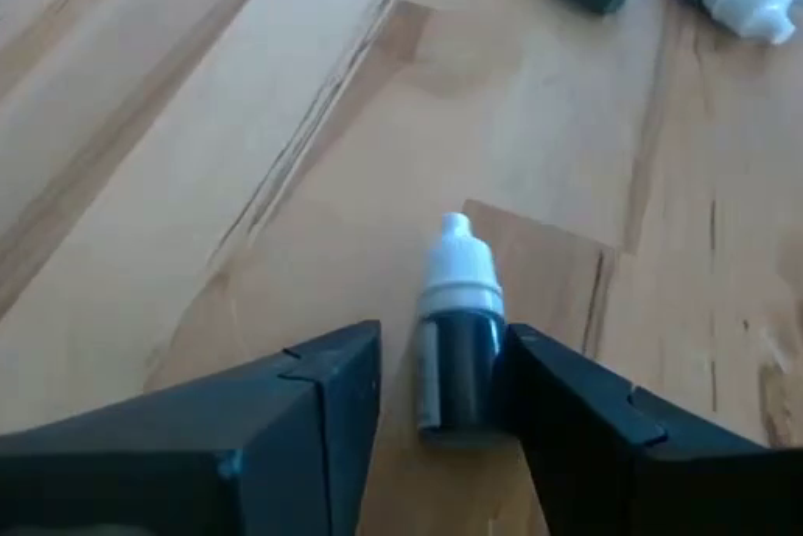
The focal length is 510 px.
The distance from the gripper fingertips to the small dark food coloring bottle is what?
The gap between the jaw tips and the small dark food coloring bottle is about 10 millimeters.

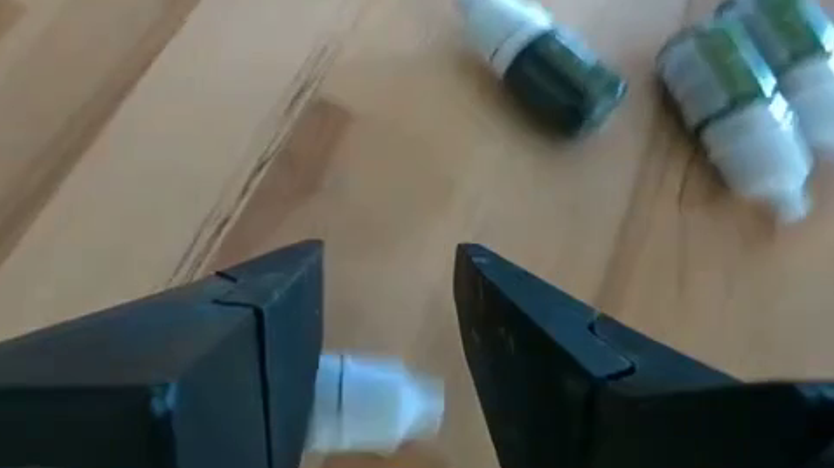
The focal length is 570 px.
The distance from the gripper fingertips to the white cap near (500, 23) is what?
The gap between the jaw tips and the white cap near (500, 23) is about 68 millimeters.

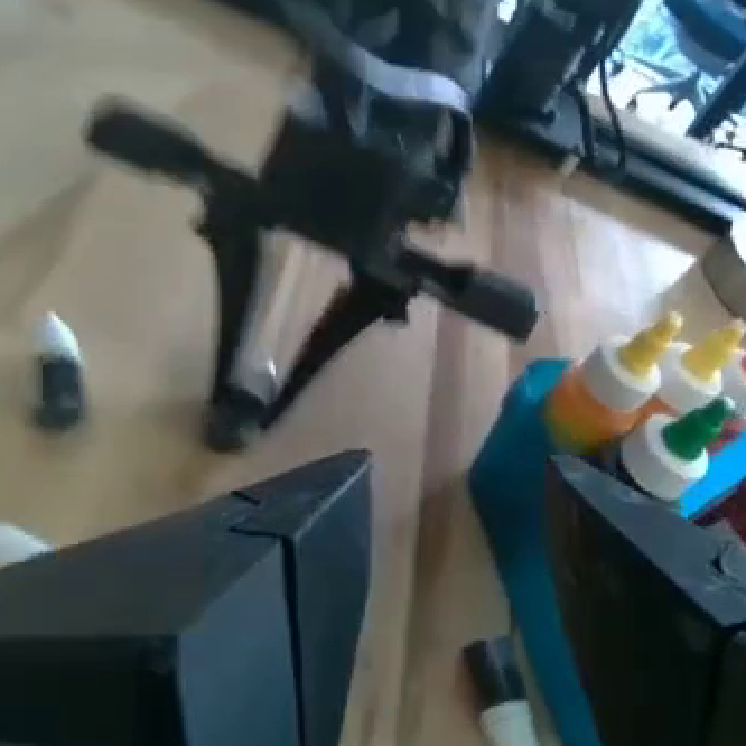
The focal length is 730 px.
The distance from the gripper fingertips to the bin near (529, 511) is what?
The gap between the jaw tips and the bin near (529, 511) is about 192 millimeters.

